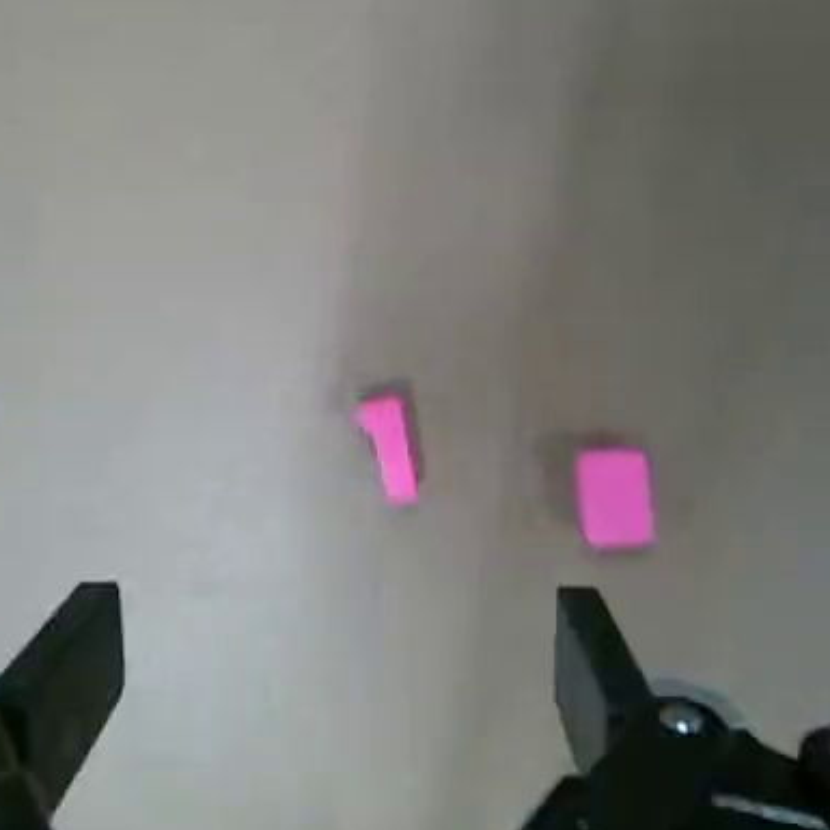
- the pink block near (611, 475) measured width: 2.5 centimetres
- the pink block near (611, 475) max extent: 3.5 centimetres
